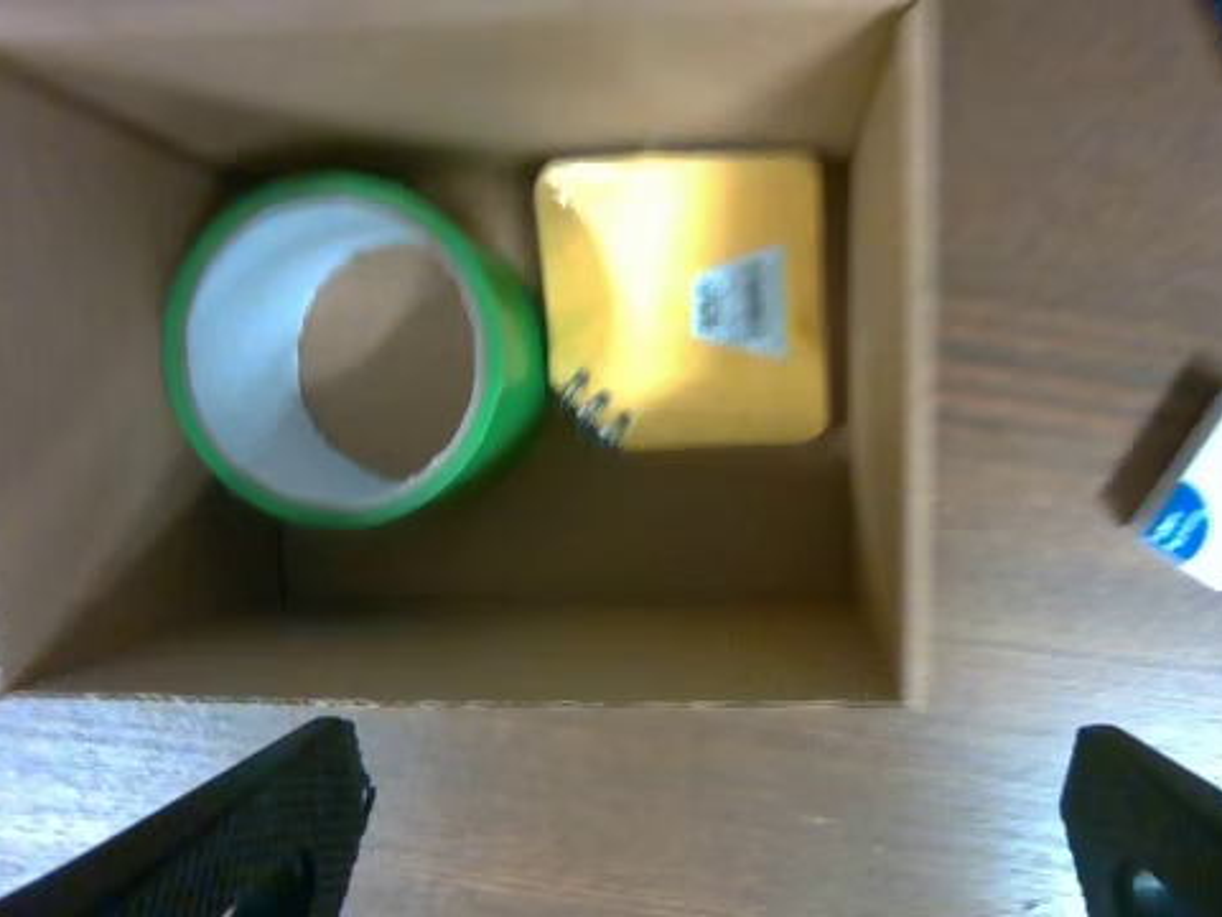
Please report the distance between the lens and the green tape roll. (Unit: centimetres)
Close to 22 cm.
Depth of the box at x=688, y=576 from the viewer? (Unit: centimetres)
The camera is 26 cm from the box at x=688, y=576.
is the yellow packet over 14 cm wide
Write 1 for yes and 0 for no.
0
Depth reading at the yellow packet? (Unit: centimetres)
The yellow packet sits about 23 cm away.
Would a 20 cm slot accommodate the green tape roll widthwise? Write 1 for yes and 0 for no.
1
